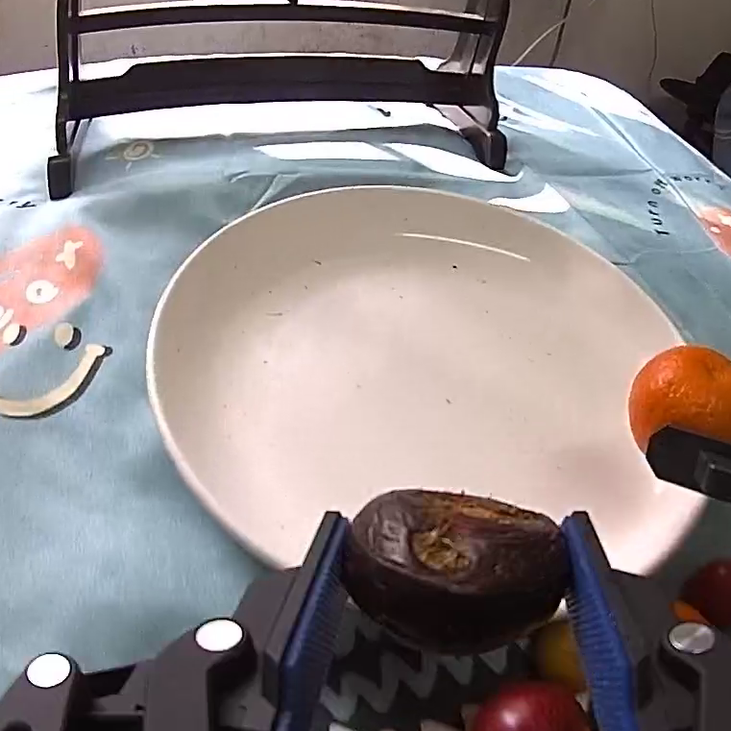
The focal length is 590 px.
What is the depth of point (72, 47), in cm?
30.8
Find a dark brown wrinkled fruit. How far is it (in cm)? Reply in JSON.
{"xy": [454, 572], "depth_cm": 9.9}
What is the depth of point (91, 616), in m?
0.162
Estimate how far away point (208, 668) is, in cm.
6.5
